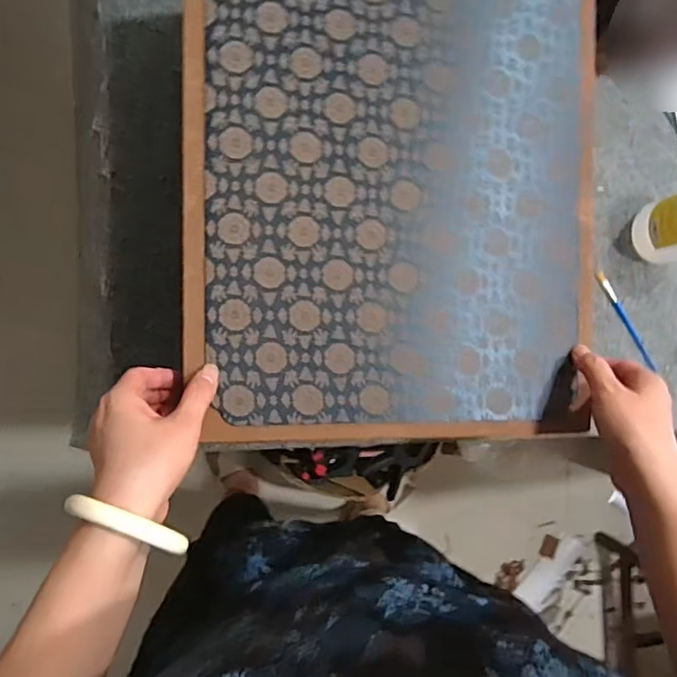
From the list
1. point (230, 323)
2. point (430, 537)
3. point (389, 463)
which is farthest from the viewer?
point (430, 537)

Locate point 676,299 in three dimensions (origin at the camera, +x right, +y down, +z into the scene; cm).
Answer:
(43.2, -4.9, 67.7)

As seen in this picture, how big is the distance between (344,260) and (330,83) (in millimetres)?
144

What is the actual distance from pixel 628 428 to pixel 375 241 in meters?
0.243

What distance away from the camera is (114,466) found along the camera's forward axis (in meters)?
0.350

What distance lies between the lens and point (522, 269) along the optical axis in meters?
0.468

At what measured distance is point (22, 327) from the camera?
4.862ft

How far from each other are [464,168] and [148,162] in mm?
342

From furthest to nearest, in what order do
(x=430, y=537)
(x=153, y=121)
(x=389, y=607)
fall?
1. (x=430, y=537)
2. (x=153, y=121)
3. (x=389, y=607)

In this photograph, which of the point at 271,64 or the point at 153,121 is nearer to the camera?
the point at 271,64

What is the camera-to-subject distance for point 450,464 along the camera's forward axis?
1.391 m

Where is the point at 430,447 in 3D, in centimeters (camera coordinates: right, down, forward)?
(19.6, 23.2, 112.6)

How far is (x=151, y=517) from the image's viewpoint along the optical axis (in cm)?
34.4

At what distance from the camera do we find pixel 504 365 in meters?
0.463

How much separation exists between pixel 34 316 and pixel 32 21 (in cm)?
72.4

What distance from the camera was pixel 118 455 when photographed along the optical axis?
0.355 m

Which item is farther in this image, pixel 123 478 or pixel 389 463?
pixel 389 463

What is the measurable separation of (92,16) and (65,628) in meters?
0.605

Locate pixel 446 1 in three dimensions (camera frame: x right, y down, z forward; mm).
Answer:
(91, -283, 465)

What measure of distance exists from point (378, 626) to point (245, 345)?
9.34 inches

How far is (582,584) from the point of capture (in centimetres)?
142.0

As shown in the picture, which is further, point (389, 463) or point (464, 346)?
point (389, 463)

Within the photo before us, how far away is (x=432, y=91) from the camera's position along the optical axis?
0.462 m
